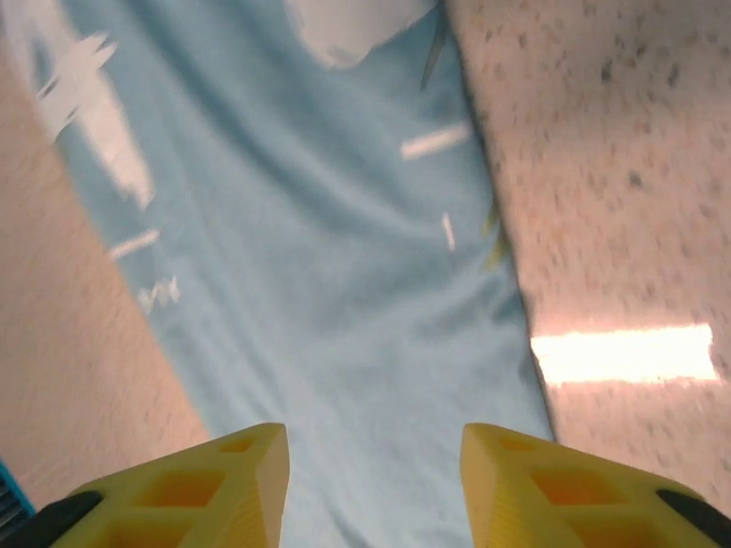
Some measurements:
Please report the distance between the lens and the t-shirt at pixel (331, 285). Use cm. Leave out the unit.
19.7
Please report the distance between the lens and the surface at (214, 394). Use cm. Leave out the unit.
27.5
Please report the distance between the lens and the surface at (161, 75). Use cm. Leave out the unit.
19.2
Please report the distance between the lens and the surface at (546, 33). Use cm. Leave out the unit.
12.5
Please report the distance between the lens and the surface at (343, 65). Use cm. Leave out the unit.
15.4
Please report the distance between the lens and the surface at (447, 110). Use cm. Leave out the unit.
14.5
